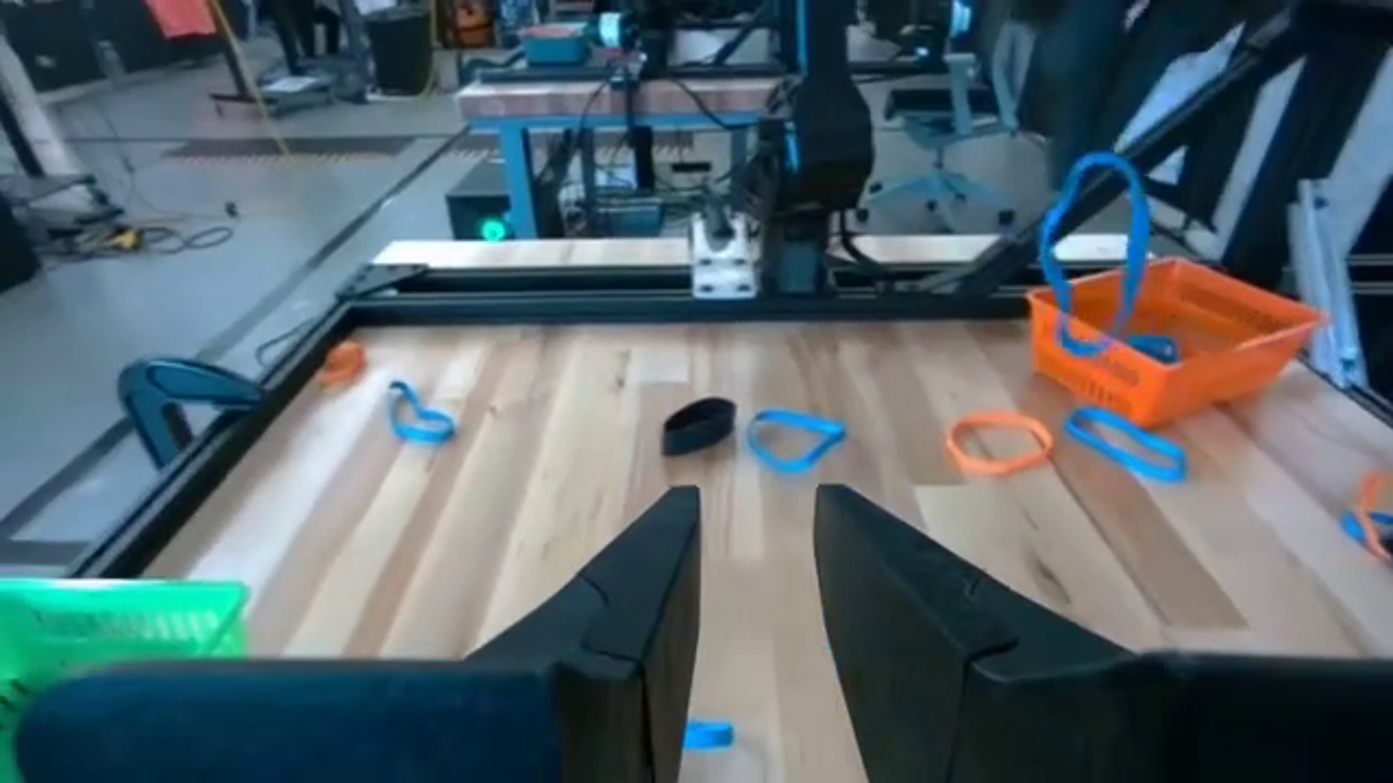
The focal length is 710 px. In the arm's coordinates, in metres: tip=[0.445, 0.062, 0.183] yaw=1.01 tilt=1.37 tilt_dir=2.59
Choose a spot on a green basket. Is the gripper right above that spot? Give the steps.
Green basket: at (79, 623)
Spot straight below the gripper: below the image
Error right in the image ≈ -0.267 m
Error up in the image ≈ 0.110 m
Image right, in the arm's axes = (cos(yaw), sin(yaw)) = (cos(1.01), sin(1.01)) = (0.532, 0.847)
Image up, in the arm's axes = (-sin(yaw), cos(yaw)) = (-0.847, 0.532)
Move = error right × image right + error up × image up = -0.267 × (0.532, 0.847) + 0.110 × (-0.847, 0.532) = (-0.235, -0.168) m
Goal = tip + move = (0.445, 0.062) + (-0.235, -0.168) = (0.210, -0.106) m
Length of the move = √((-0.235)² + (-0.168)²) = 0.289 m
Lined up (within 0.02 m)? 0.289 ≥ 0.02, so no
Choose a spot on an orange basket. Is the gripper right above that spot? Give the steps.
Orange basket: at (1128, 381)
Spot straight below the gripper: below the image
Error right in the image ≈ 0.245 m
Error up in the image ≈ 0.289 m
Image right, in the arm's axes = (cos(yaw), sin(yaw)) = (cos(1.01), sin(1.01)) = (0.532, 0.847)
Image up, in the arm's axes = (-sin(yaw), cos(yaw)) = (-0.847, 0.532)
Move = error right × image right + error up × image up = 0.245 × (0.532, 0.847) + 0.289 × (-0.847, 0.532) = (-0.114, 0.361) m
Goal = tip + move = (0.445, 0.062) + (-0.114, 0.361) = (0.331, 0.423) m
Length of the move = √((-0.114)² + 0.361²) = 0.379 m
Lined up (within 0.02 m)? 0.379 ≥ 0.02, so no
